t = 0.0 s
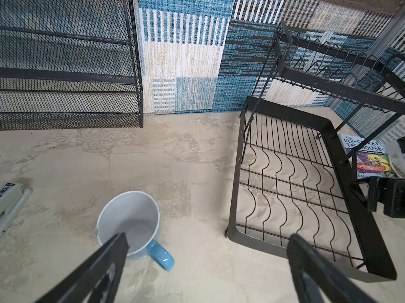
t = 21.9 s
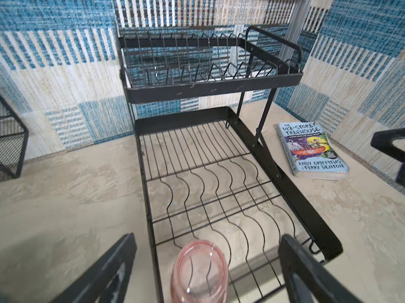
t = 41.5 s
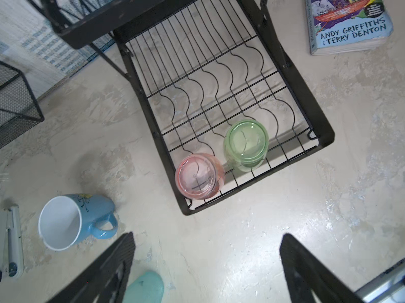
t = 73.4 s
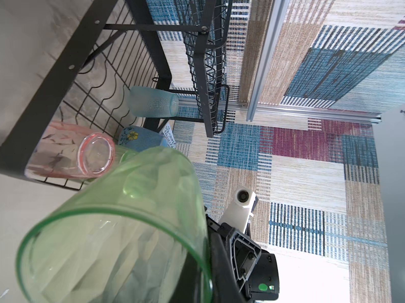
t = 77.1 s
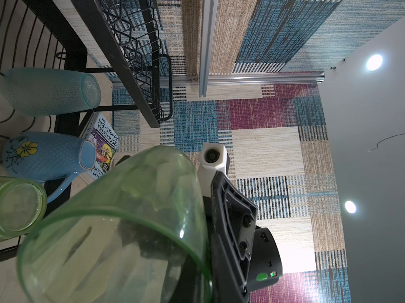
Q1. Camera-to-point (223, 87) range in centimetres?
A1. About 77.8 cm

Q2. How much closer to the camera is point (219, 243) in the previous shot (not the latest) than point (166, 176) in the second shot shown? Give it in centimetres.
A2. 32.0 cm

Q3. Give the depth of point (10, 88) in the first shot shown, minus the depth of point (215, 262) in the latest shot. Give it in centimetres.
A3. 31.2 cm

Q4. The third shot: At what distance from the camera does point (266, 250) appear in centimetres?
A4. About 33.2 cm

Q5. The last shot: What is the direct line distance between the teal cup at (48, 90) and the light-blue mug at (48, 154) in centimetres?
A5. About 9.9 cm

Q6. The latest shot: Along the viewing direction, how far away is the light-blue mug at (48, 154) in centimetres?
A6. About 28.1 cm

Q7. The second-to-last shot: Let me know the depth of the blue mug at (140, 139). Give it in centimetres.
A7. About 42.7 cm

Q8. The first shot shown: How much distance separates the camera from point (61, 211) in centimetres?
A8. About 32.8 cm

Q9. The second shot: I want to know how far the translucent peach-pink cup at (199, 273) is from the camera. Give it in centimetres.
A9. About 19.2 cm

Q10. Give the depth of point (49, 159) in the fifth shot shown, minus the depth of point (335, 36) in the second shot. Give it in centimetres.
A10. -21.6 cm

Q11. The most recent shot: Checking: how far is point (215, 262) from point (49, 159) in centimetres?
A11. About 32.7 cm

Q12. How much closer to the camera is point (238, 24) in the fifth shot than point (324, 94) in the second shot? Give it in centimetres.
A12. 8.6 cm

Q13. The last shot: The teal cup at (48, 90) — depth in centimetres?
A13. About 28.3 cm

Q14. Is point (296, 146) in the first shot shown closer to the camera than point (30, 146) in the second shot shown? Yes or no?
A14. No

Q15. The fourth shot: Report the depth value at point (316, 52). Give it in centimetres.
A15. About 50.5 cm

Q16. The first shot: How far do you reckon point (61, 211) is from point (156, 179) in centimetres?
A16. About 17.7 cm

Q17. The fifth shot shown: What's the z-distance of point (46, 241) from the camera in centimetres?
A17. About 8.0 cm

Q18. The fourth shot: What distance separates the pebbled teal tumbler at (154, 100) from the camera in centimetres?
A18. About 43.8 cm

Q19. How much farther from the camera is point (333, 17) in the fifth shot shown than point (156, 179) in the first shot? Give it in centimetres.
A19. 6.4 cm

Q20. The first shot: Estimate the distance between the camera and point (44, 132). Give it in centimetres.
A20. About 43.0 cm

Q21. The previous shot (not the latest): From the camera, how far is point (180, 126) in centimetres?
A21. About 91.7 cm

